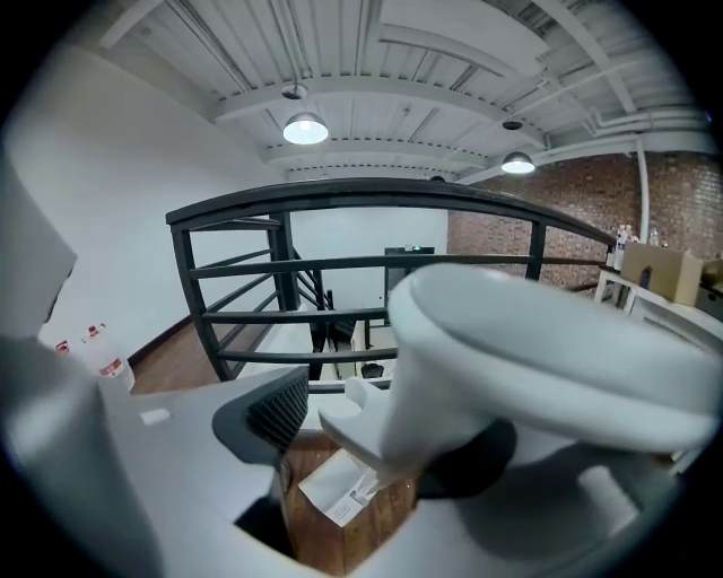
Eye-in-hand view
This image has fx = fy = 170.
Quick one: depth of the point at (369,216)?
approximately 5569 mm

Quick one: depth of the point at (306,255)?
approximately 5788 mm

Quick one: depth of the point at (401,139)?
approximately 3221 mm

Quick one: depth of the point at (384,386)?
approximately 703 mm

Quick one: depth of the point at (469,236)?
approximately 4848 mm

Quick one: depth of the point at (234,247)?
approximately 2570 mm

